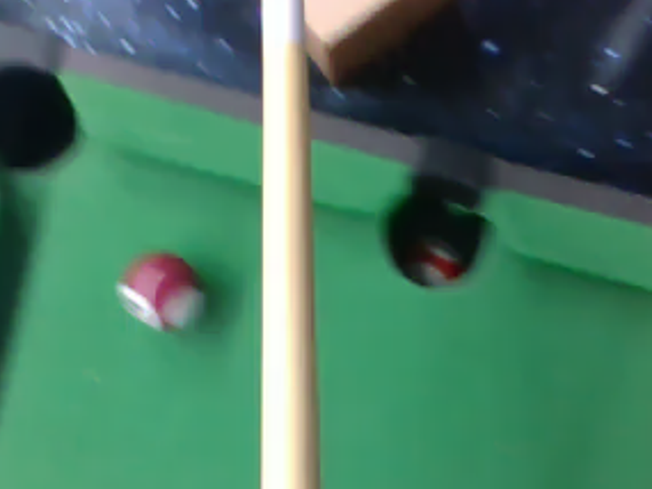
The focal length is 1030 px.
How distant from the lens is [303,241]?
0.629 feet

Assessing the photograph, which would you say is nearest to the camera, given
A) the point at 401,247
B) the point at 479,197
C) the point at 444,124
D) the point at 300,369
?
the point at 300,369

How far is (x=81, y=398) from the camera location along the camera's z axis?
34.6 centimetres

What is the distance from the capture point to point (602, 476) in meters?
0.335

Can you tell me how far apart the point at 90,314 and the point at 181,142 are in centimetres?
6.7

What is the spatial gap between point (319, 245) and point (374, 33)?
8.0 cm

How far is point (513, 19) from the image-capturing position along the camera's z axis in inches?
15.72

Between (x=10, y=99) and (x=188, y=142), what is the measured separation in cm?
6.4

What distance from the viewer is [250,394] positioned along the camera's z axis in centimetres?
34.3

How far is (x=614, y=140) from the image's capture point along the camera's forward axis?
1.285 feet

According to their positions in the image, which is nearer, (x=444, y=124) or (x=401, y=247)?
(x=401, y=247)

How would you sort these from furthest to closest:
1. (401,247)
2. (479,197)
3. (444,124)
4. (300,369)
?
(444,124) > (401,247) > (479,197) > (300,369)

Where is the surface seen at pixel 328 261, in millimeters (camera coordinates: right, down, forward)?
(1, 6, 344)

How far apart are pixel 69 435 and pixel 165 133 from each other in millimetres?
107

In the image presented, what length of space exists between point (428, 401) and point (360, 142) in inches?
3.45

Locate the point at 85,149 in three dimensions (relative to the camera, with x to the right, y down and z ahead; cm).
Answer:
(-8.2, -3.2, 35.2)

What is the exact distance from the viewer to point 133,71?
0.338 m

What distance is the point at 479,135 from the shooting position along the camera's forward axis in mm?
395

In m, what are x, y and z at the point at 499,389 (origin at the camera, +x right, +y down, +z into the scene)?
(0.057, 0.048, 0.338)

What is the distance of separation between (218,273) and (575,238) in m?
0.117

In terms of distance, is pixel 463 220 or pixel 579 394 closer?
pixel 579 394

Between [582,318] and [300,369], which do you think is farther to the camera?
[582,318]

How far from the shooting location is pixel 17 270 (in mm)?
350
